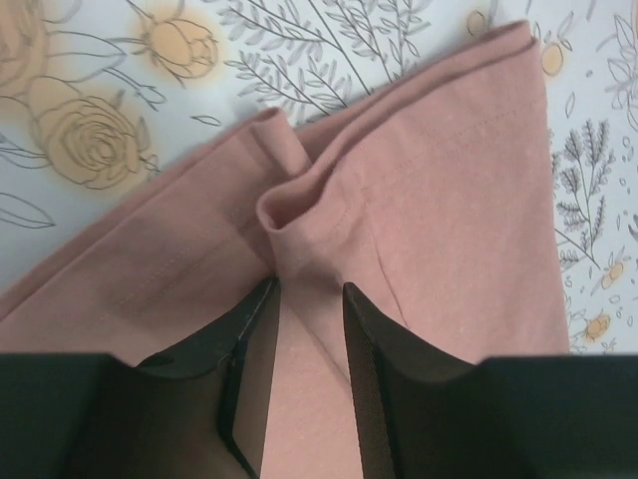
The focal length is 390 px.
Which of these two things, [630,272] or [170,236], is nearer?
[170,236]

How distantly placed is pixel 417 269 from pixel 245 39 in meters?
0.112

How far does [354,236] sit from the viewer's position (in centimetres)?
15.3

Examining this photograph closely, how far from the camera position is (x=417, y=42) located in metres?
0.139

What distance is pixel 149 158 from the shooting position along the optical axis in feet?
0.402

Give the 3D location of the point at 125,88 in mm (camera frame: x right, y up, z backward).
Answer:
(-55, 46, -114)

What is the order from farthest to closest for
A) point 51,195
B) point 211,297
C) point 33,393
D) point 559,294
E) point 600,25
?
1. point 559,294
2. point 600,25
3. point 211,297
4. point 51,195
5. point 33,393

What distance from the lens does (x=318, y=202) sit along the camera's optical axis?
0.139 meters

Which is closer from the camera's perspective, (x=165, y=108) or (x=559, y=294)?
(x=165, y=108)

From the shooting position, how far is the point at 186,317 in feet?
0.462

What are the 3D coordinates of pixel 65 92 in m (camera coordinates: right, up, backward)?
(-0.070, 0.043, -0.110)

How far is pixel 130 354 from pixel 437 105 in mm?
145

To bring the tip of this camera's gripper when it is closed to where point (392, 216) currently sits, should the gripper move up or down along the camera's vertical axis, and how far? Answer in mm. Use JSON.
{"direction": "up", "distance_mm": 29}

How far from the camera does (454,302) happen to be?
0.610 feet

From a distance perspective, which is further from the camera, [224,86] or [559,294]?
[559,294]

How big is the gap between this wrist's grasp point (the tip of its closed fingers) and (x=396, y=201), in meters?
0.050

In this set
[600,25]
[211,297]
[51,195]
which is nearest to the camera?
[51,195]

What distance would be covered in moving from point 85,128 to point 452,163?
0.430 feet

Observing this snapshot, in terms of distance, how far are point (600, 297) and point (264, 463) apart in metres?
0.212

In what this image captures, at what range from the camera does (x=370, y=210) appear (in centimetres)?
15.2

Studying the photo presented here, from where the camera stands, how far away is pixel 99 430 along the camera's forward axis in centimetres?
3.4

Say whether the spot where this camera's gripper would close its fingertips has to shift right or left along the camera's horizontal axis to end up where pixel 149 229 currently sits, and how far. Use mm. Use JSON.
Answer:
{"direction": "left", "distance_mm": 51}

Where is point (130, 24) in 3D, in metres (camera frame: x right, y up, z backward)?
(-0.051, 0.062, -0.109)

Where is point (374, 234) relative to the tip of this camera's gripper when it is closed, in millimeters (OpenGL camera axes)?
(27, 22, -7)

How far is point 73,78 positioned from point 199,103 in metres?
0.035

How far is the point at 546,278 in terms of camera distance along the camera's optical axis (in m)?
0.204

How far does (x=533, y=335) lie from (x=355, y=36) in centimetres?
18.5
